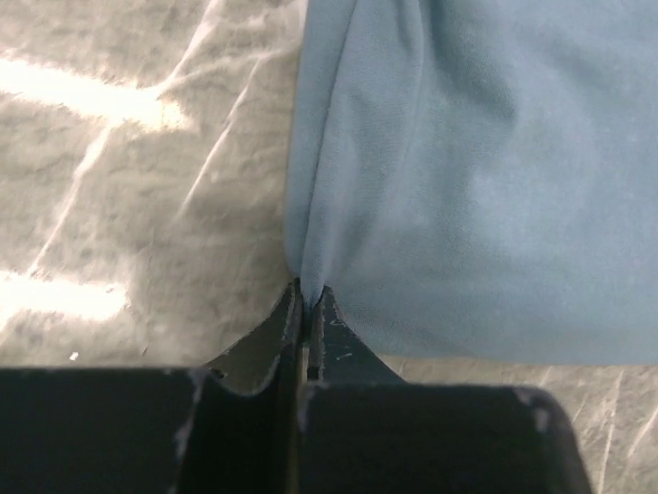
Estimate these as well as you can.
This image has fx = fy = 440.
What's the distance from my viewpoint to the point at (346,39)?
14.8 cm.
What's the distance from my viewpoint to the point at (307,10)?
14.4 cm.
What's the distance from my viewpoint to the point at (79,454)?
3.0 cm.
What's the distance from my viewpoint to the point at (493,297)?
17.4 cm.
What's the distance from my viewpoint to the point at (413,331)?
17.0 cm.
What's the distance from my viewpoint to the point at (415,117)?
15.8 cm.
